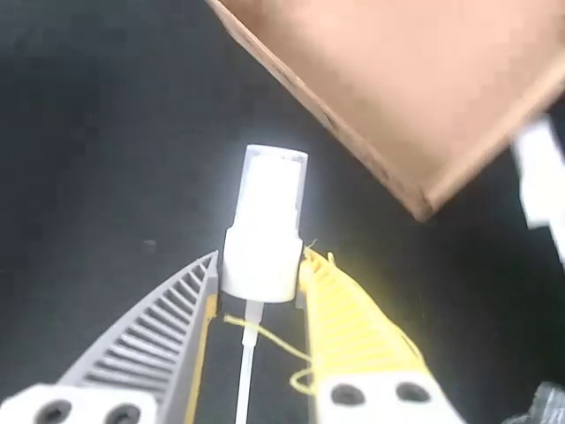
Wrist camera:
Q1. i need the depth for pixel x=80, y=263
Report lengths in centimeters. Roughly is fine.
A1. 28 centimeters

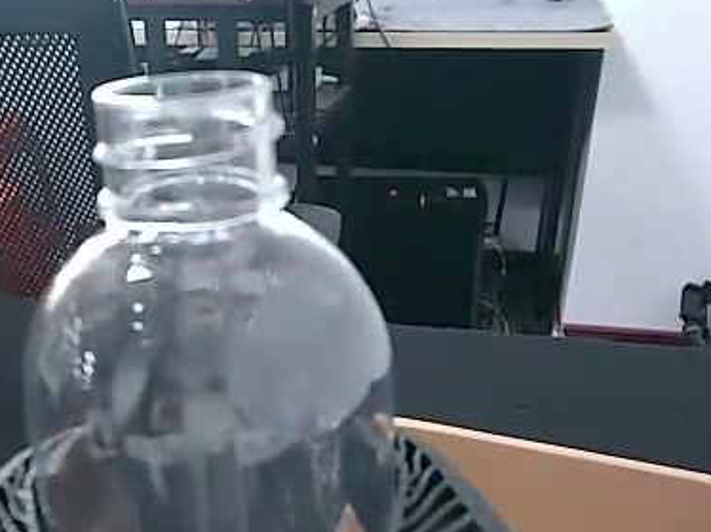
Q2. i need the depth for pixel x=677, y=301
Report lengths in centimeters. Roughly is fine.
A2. 174 centimeters

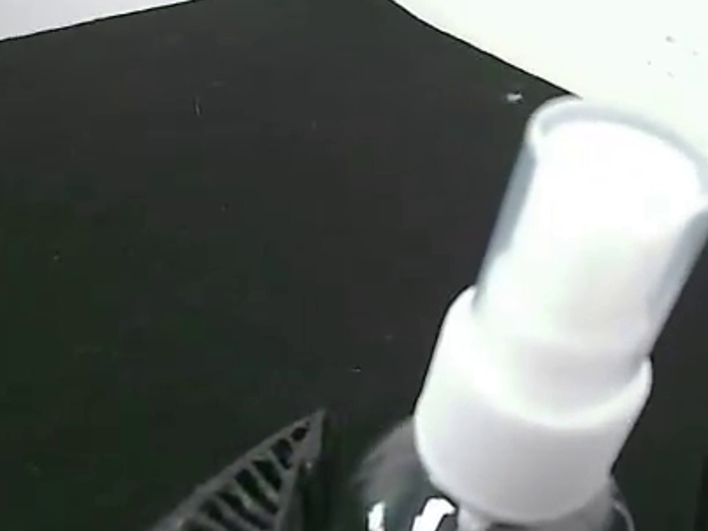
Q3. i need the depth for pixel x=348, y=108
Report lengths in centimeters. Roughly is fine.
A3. 35 centimeters

